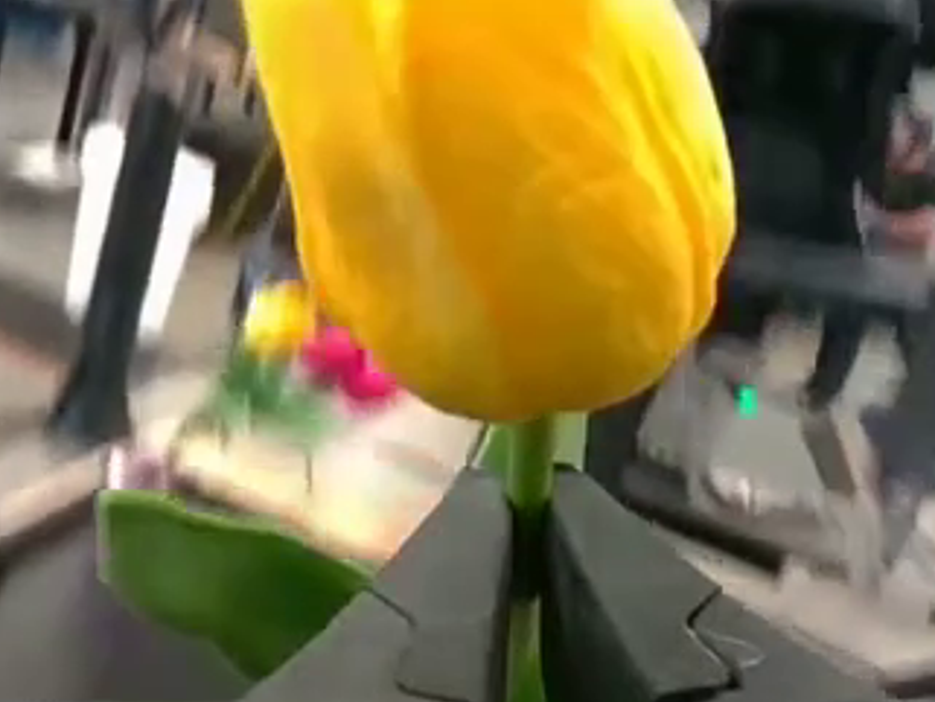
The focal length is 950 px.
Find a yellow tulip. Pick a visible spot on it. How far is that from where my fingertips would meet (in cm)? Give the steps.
Where the fingertips would meet: pixel (515, 512), depth ≈ 11.0 cm
Yellow tulip: pixel (493, 109), depth ≈ 8.6 cm
Forward = object depth − fingertip depth = 8.6 − 11.0 = -2.4 cm
Right of the fingertips ≈ -0.4 cm
Down from the fingertips ≈ -4.1 cm
Straight-line distance = √(forward² + right² + down²) = √((-2.4)² + (-0.4)² + (-4.1)²) = 4.8 cm
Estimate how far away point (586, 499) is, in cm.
9.4
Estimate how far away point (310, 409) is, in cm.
58.5
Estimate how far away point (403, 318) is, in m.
0.096
